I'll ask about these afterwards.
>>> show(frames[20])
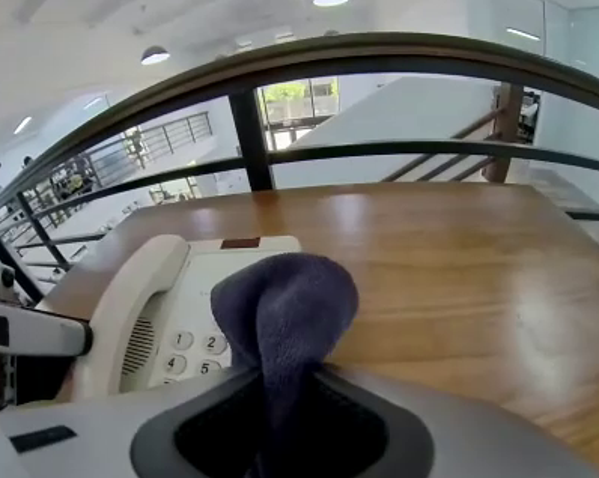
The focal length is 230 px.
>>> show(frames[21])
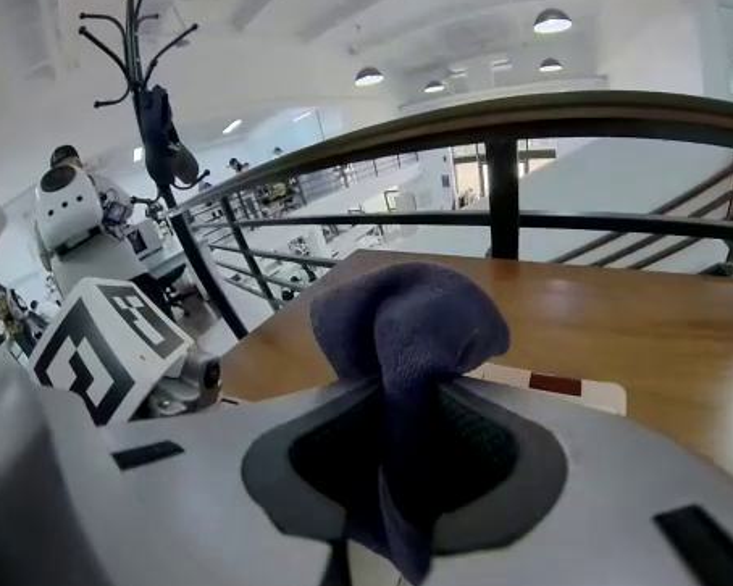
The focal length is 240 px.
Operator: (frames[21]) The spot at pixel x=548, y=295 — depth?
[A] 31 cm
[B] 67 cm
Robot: A
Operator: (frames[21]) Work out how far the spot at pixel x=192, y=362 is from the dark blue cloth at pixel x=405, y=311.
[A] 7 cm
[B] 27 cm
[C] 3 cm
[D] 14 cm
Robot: D
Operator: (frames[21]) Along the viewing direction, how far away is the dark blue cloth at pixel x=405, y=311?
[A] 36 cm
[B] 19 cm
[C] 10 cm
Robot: C
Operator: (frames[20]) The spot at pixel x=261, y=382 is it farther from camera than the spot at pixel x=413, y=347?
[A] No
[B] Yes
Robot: A
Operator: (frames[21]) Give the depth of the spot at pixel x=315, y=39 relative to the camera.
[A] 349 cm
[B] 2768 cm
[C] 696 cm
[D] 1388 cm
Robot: A
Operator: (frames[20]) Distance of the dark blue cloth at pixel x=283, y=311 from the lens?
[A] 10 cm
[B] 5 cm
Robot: A
